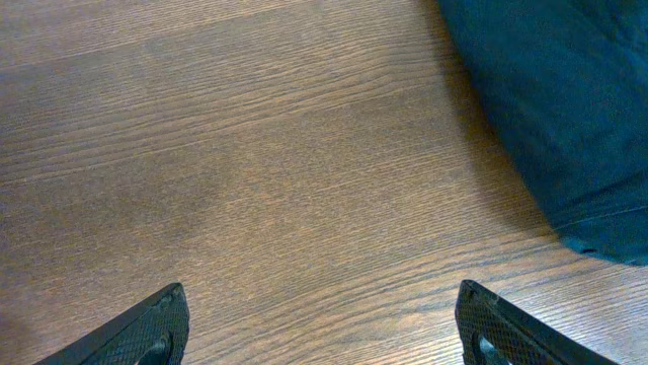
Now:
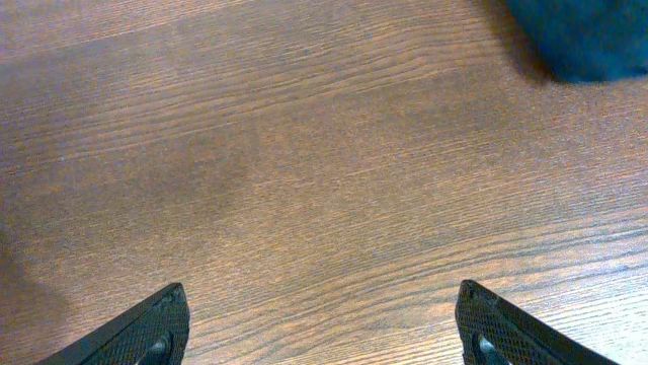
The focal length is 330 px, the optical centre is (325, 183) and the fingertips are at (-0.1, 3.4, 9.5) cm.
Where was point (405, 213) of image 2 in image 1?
[374, 227]
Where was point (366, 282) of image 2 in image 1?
[337, 296]
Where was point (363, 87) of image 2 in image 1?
[332, 105]
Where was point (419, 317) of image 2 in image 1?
[390, 329]
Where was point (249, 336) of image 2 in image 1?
[222, 356]
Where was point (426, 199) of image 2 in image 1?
[395, 212]
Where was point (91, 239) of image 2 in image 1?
[56, 263]
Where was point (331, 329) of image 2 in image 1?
[304, 344]
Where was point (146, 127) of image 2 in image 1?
[114, 146]
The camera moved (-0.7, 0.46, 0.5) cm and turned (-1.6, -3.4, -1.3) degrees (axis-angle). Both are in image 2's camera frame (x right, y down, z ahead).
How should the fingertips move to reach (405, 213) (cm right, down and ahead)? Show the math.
In image 1: (374, 227)
Lens distortion: small
Without the rotation = (374, 227) rotated by (1.6, 3.4, 1.3) degrees = (393, 219)
Disparity in x = 393 - 405 = -12 px
Pixels from centre = 393 - 325 = 68 px
Depth = (focal length * move right - pixels from centre * move ahead) / disparity = (330 * (-0.7) - 68 * 0.5) / (-12) = (-231 - 34) / (-12) = -265 / (-12) = 22.1 cm
Right of the camera = (x - centre x) * depth / focal length = (405 - 325) * 22.1 / 330 = 5.4 cm
Down from the camera = (y - centre y) * depth / focal length = (213 - 183) * 22.1 / 330 = 2.0 cm
From the fingertips = (right, down, depth) - fingertips = (5.4, 2.0, 22.1) - (-0.1, 3.4, 9.5) = (5.5, -1.4, 12.6) cm
Between the fingers? no
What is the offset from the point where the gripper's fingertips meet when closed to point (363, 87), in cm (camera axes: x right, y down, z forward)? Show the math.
In image 1: (332, 105)
Lens distortion: small
Without the rotation = (332, 105) rotated by (1.6, 3.4, 1.3) degrees = (354, 95)
Disparity in x = 354 - 363 = -9 px, too small to triangulate
Depth by eye ~ 25.4 cm
Right of the camera = (x - centre x) * depth / focal length = (363 - 325) * 25.4 / 330 = 2.9 cm
Down from the camera = (y - centre y) * depth / focal length = (87 - 183) * 25.4 / 330 = -7.4 cm
From the fingertips = (right, down, depth) - fingertips = (2.9, -7.4, 25.4) - (-0.1, 3.4, 9.5) = (3.0, -10.8, 15.9) cm
Between the fingers? no
